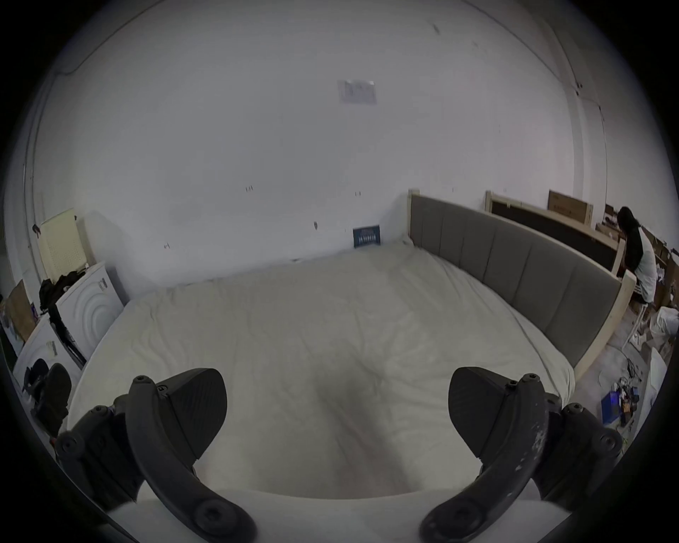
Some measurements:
[request] Tell me the distance from the viewpoint to pixel (458, 206).
[reply] 74.0 centimetres
[request] How far is pixel (325, 185) beyond pixel (312, 311) as seen from the camera?
[reply] 34.6 centimetres
[request] Give me the range from the camera to pixel (251, 335).
[reply] 61.6 centimetres
[request] Please compare pixel (480, 165) and pixel (223, 122) and say which is nearer to the camera.
[reply] pixel (223, 122)
[request] Tell me the distance from the viewpoint to pixel (331, 188).
[reply] 107.0 centimetres
